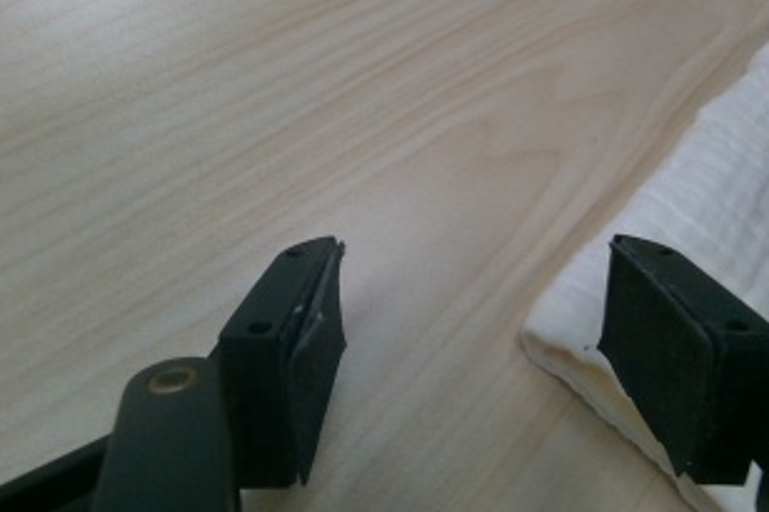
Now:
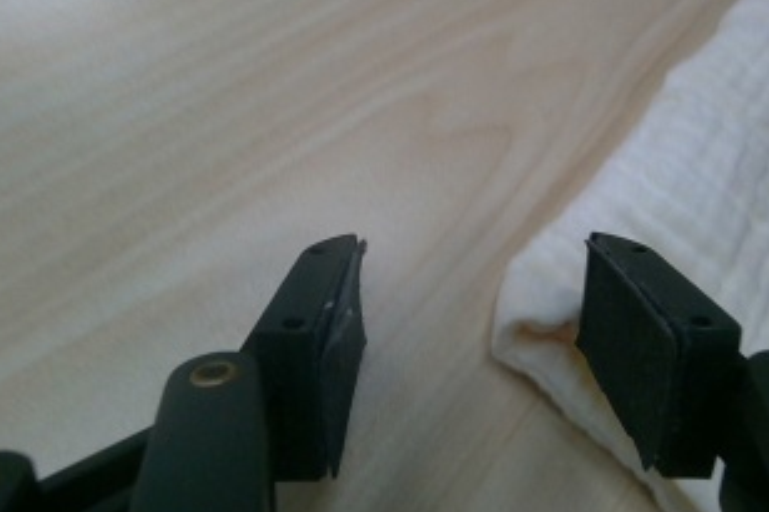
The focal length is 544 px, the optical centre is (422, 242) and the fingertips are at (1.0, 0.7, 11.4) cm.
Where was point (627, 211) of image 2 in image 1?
[658, 232]
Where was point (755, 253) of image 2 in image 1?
out of view
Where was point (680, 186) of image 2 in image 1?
[705, 214]
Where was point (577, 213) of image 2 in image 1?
[616, 232]
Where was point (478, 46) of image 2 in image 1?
[531, 76]
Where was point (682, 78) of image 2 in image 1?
[712, 114]
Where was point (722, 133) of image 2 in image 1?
[747, 167]
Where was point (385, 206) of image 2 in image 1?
[451, 218]
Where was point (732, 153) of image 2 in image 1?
[755, 186]
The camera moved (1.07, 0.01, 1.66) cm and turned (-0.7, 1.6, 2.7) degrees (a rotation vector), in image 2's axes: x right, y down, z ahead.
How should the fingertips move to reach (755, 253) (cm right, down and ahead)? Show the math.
Match in image 1: out of view, so can't triangulate
Estimated depth ~ 12.8 cm
Right of the camera = (x - centre x) * depth / focal length = (755 - 422) * 12.8 / 544 = 7.8 cm
Down from the camera = (y - centre y) * depth / focal length = (253 - 242) * 12.8 / 544 = 0.3 cm
Offset = (right, down, depth) - fingertips = (7.8, 0.3, 12.8) - (1.0, 0.7, 11.4) = (6.8, -0.4, 1.4) cm
Would closing now pinch that exact spot? no
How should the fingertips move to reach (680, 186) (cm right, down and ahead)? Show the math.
Match in image 1: (705, 214)
Lens distortion: small
With the camera's turn undone = (705, 214) rotated by (0.7, -1.6, -2.7) degrees = (684, 195)
Shift in y = 195 - 186 = 9 px, too small to triangulate
Estimated depth ~ 13.2 cm
Right of the camera = (x - centre x) * depth / focal length = (680 - 422) * 13.2 / 544 = 6.3 cm
Down from the camera = (y - centre y) * depth / focal length = (186 - 242) * 13.2 / 544 = -1.4 cm
Offset = (right, down, depth) - fingertips = (6.3, -1.4, 13.2) - (1.0, 0.7, 11.4) = (5.3, -2.1, 1.8) cm
Would closing now pinch that exact spot? no
